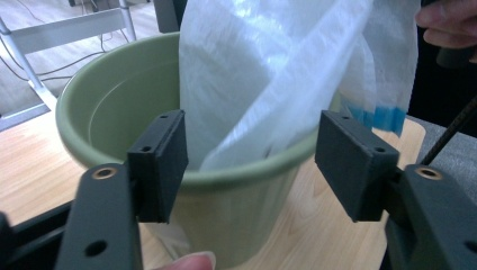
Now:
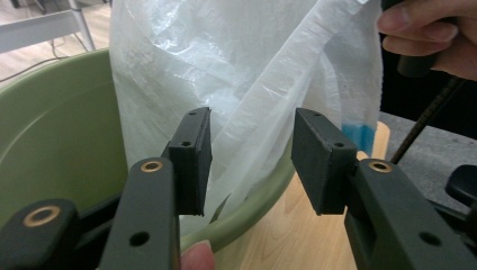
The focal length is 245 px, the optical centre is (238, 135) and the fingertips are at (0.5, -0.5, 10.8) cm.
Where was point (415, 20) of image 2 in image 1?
[451, 16]
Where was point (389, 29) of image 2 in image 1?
[426, 23]
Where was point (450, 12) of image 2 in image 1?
out of view
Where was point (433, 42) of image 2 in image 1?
[470, 35]
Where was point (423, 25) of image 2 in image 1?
[459, 20]
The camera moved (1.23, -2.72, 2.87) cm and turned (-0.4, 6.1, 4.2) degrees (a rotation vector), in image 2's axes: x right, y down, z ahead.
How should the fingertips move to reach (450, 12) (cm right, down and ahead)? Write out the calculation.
Same point in image 1: out of view, so can't triangulate
Depth by eye ≈ 14.2 cm
Right of the camera = (x − centre x) × depth ÷ focal length = (450 − 238) × 14.2 ÷ 245 = 12.3 cm
Down from the camera = (y − centre y) × depth ÷ focal length = (12 − 135) × 14.2 ÷ 245 = -7.1 cm
From the fingertips = (right, down, depth) − fingertips = (12.3, -7.1, 14.2) − (0.5, -0.5, 10.8) = (11.8, -6.6, 3.4) cm
Is that point where the fingertips would close? no
